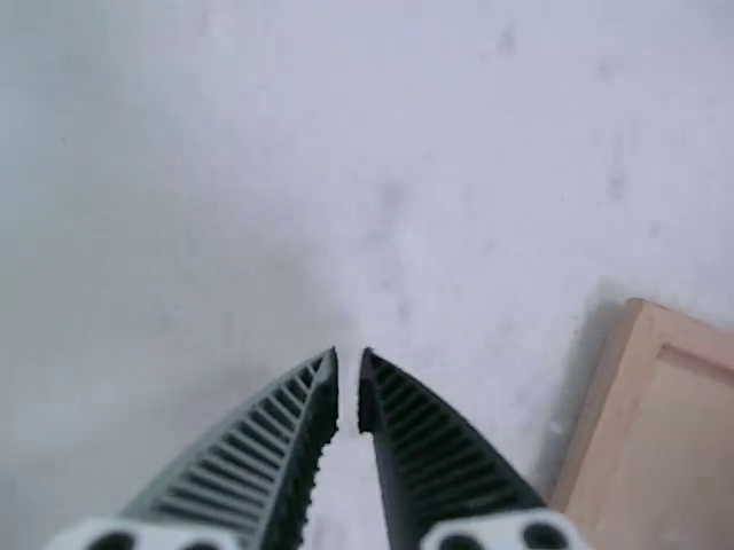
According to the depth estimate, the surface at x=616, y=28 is 15.1 centimeters from the camera.
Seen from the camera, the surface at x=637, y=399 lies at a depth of 14.2 centimeters.
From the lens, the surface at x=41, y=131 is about 14.6 centimeters away.
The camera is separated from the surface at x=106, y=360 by 14.5 centimeters.
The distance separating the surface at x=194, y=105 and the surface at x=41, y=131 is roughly 4.3 centimeters.
